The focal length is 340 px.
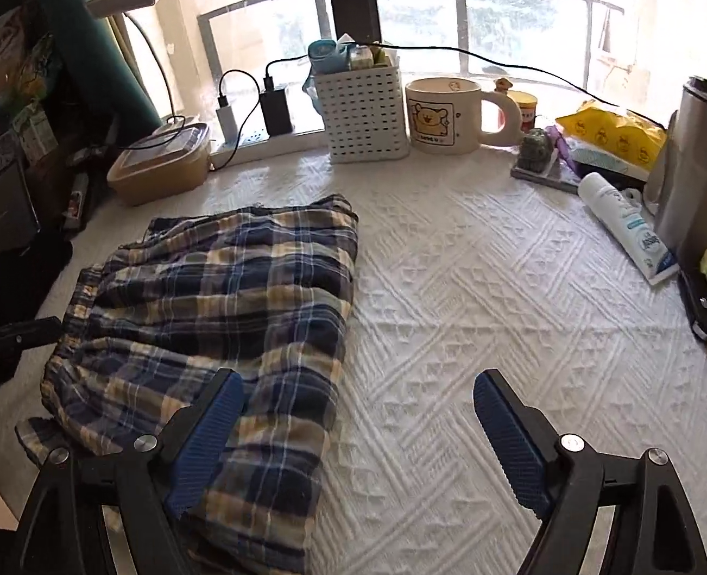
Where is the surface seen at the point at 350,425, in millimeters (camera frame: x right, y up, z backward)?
(-2, -77, -177)

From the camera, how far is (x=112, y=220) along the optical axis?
405 millimetres

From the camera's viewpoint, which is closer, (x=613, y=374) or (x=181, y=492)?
(x=181, y=492)

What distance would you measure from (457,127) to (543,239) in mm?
179

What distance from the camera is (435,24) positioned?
136.5cm

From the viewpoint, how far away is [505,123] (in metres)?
0.335

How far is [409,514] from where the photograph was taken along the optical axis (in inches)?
5.41

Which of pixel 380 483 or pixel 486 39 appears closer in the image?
pixel 380 483

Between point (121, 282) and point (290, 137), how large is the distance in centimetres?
30.6

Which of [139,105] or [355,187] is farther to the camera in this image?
[139,105]

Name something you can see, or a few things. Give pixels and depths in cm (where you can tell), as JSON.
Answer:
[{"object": "yellow bag", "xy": [617, 135], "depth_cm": 25.7}, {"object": "clear lid", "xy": [164, 139]}, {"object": "white tube", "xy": [627, 227], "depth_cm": 21.1}, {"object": "big white bedspread", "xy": [470, 292], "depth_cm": 22.5}]

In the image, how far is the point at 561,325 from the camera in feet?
0.629

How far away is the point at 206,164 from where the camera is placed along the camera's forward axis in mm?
426

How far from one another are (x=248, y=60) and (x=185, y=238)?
202.4 cm

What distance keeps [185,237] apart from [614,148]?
45.2cm

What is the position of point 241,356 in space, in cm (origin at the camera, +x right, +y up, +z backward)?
(-6.9, -4.2, -19.5)

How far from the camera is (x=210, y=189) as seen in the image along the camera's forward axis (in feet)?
1.336

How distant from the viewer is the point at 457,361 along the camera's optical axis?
0.192 m
